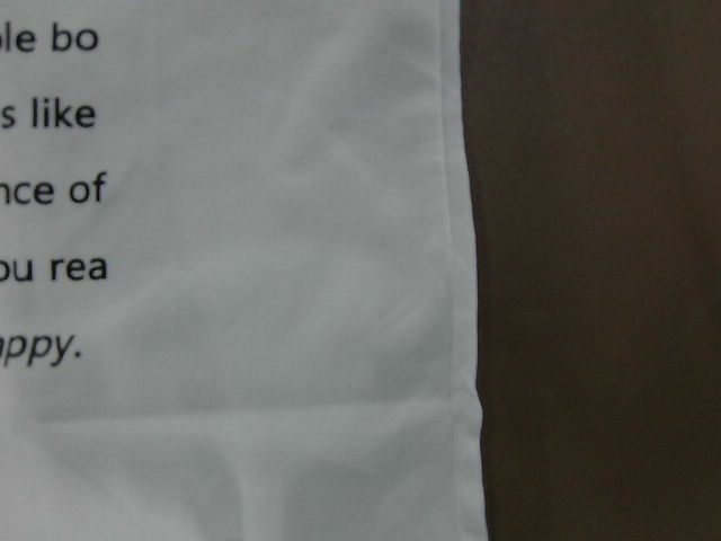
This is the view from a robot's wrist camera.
Q1. So how far away from us is the point at 161,74 in this picture (cm)? Tell me briefly.
A1. 15.0 centimeters from the camera.

Q2. Give the depth of the point at 287,304 relative to the camera. [cm] Tell me briefly.
A2. Close to 14.8 centimeters.

Q3. How much distance separates the camera from the point at 419,203 (cm)? Tell me briefly.
A3. Estimated at 14.9 centimeters.

Q4. Work out how far the point at 564,120 is from the camera's viewpoint. [cm] Tell me briefly.
A4. The depth is 15.2 centimeters.

